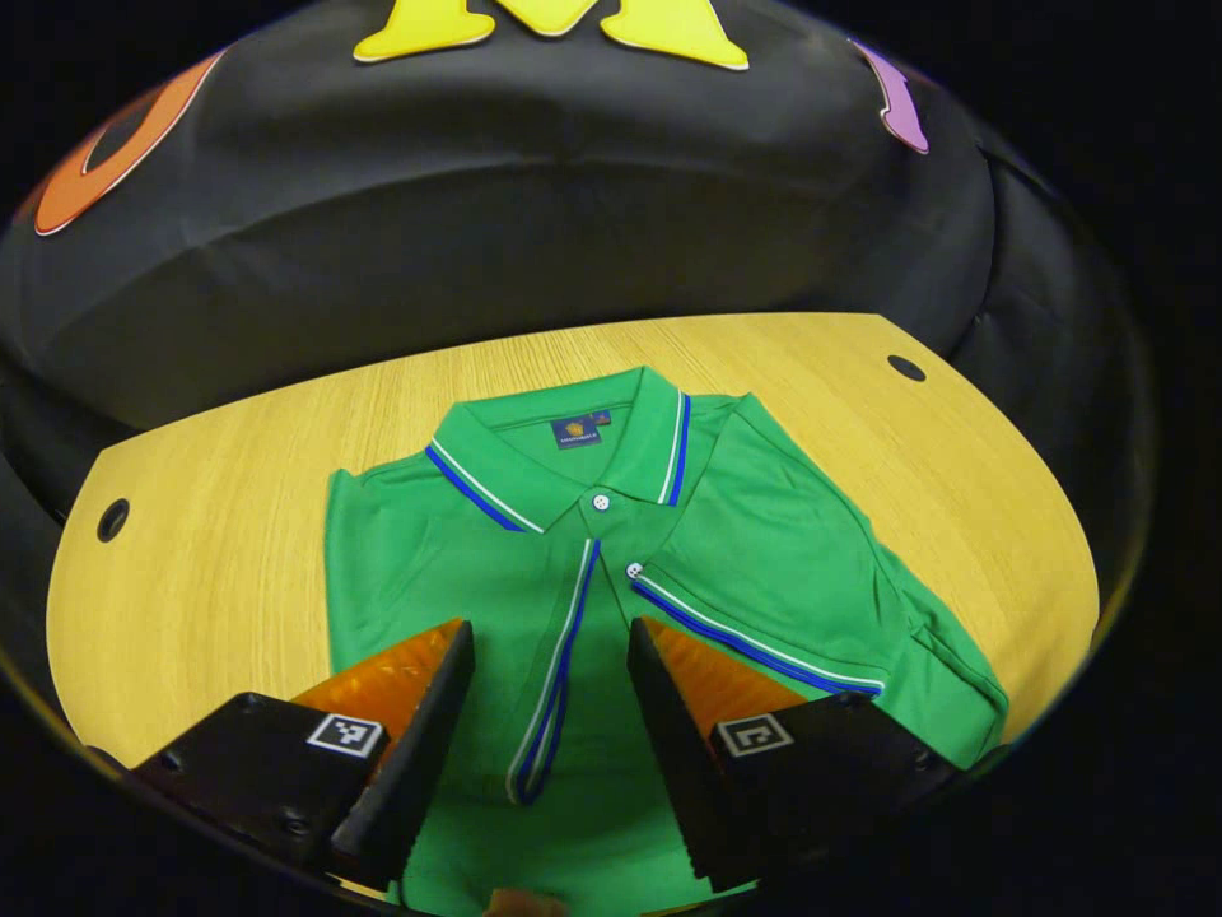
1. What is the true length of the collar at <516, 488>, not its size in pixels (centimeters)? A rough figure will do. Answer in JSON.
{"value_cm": 15}
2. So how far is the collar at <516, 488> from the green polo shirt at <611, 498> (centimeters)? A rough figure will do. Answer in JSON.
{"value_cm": 5}
